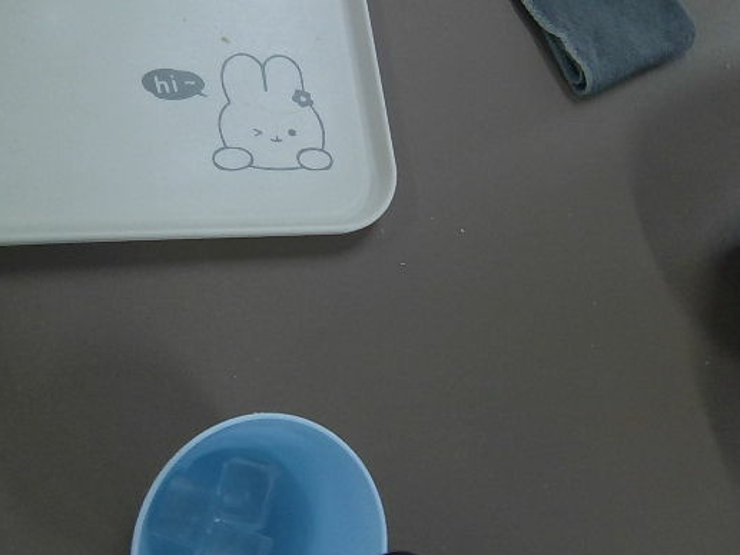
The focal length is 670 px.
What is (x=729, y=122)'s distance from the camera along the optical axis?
46.7 cm

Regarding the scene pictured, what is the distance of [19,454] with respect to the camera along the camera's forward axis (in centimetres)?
24.6

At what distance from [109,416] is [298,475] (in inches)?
3.13

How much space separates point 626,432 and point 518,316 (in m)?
0.086

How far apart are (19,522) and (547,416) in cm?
24.3

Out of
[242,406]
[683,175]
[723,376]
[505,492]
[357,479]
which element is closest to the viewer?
[357,479]

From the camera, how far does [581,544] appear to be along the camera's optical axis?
1.092 feet

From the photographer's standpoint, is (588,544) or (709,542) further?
(709,542)

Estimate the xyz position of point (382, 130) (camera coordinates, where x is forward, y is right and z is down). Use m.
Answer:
(0.343, 0.007, -0.076)

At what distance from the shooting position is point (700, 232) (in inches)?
16.75

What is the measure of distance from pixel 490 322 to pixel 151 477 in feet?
0.587

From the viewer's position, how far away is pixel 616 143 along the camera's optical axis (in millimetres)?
417

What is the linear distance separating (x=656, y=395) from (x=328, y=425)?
0.638ft

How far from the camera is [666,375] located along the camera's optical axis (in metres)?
0.383

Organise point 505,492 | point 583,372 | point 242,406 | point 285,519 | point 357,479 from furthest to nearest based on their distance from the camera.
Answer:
point 583,372
point 505,492
point 242,406
point 285,519
point 357,479

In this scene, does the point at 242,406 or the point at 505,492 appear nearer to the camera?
the point at 242,406

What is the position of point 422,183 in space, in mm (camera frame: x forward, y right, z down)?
(351, 28, -49)

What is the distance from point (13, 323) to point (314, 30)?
20.6 cm

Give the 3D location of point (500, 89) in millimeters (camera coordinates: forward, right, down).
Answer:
(390, 76, -110)

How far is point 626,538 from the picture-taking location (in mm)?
344

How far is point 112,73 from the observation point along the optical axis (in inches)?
11.72

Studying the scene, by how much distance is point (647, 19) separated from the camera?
17.47 inches

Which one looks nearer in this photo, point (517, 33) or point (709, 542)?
point (709, 542)
